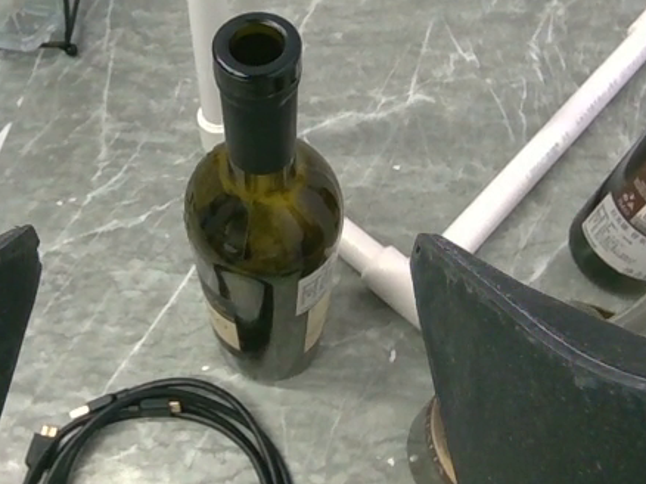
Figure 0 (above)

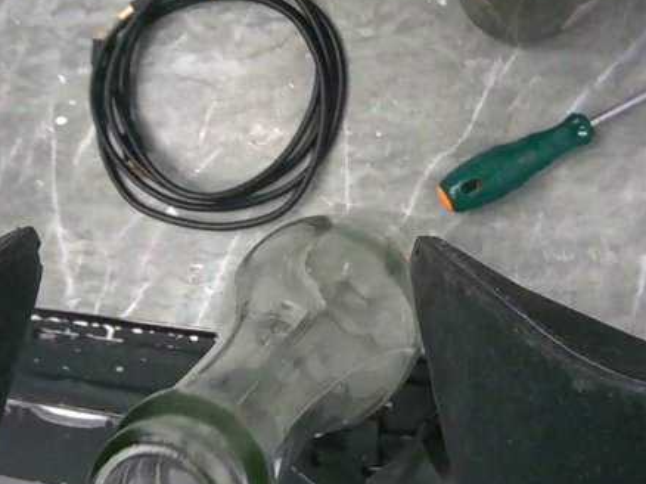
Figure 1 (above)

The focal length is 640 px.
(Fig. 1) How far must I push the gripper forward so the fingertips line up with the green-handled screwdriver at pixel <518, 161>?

about 145 millimeters

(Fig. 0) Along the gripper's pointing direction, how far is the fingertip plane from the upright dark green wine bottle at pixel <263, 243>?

about 67 millimeters

